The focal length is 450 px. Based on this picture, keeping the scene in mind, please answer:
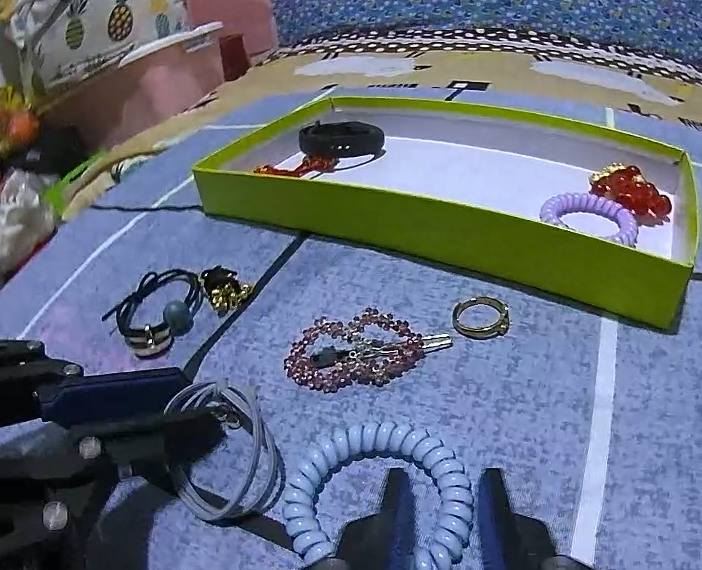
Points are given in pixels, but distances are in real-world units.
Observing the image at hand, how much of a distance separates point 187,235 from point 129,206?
111mm

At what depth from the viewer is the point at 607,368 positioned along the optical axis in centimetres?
13.9

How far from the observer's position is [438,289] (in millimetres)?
187

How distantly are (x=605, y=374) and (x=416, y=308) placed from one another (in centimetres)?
7.8

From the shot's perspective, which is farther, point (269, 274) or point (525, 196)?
point (525, 196)

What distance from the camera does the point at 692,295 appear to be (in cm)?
15.9

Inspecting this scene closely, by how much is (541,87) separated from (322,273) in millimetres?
715

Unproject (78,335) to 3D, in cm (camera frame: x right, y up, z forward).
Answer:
(-15.3, -1.9, 21.5)

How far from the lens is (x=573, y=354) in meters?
0.15

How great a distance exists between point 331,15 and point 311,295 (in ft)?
4.92

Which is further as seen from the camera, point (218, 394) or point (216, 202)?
point (216, 202)

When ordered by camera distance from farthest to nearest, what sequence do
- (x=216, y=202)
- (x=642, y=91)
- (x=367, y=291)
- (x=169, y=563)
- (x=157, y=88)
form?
(x=157, y=88), (x=642, y=91), (x=216, y=202), (x=367, y=291), (x=169, y=563)

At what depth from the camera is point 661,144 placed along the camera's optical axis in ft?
0.74

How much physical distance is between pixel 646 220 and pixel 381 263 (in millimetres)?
149

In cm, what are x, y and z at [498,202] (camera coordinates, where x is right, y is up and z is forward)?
(8.0, 4.8, 23.7)

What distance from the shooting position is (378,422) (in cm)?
13.7

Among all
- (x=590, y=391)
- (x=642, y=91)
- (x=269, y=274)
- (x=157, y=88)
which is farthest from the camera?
(x=157, y=88)

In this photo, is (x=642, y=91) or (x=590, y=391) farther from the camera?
(x=642, y=91)

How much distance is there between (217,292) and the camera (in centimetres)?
20.1

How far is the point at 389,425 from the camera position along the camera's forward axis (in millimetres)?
134

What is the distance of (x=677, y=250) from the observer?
0.17 metres

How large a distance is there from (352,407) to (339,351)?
0.97 inches

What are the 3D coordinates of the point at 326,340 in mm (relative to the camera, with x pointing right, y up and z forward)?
(-9, -21, 171)
